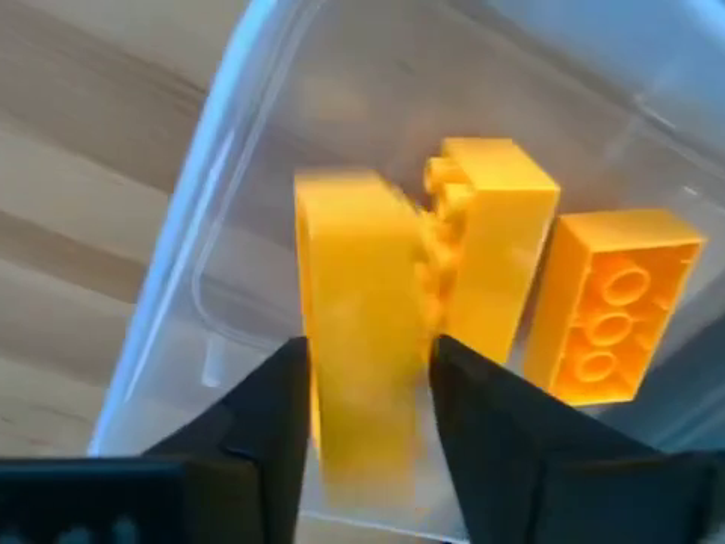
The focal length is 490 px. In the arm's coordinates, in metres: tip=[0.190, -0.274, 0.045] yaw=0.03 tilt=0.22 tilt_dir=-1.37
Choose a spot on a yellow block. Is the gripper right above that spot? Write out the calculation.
Yellow block: at (373, 369)
Going straight down, the gripper lands at: (375, 358)
Error right in the image ≈ -0.001 m
Error up in the image ≈ 0.001 m
Image right, in the arm's axes = (cos(yaw), sin(yaw)) = (cos(0.03), sin(0.03)) = (1.000, 0.030)
Image up, in the arm's axes = (-sin(yaw), cos(yaw)) = (-0.030, 1.000)
Move = error right × image right + error up × image up = -0.001 × (1.000, 0.030) + 0.001 × (-0.030, 1.000) = (-0.001, 0.001) m
New position = tip + move = (0.190, -0.274) + (-0.001, 0.001) = (0.189, -0.273) m
Length of the move = √((-0.001)² + 0.001²) = 0.001 m
Lined up (within 0.02 m)? 0.001 < 0.02, so yes
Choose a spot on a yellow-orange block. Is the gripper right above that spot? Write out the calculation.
Yellow-orange block: at (623, 256)
Going straight down, the gripper lands at: (375, 358)
Error right in the image ≈ 0.071 m
Error up in the image ≈ 0.007 m
Image right, in the arm's axes = (cos(yaw), sin(yaw)) = (cos(0.03), sin(0.03)) = (1.000, 0.030)
Image up, in the arm's axes = (-sin(yaw), cos(yaw)) = (-0.030, 1.000)
Move = error right × image right + error up × image up = 0.071 × (1.000, 0.030) + 0.007 × (-0.030, 1.000) = (0.071, 0.009) m
New position = tip + move = (0.190, -0.274) + (0.071, 0.009) = (0.261, -0.265) m
Length of the move = √(0.071² + 0.009²) = 0.072 m
Lined up (within 0.02 m)? 0.072 ≥ 0.02, so no
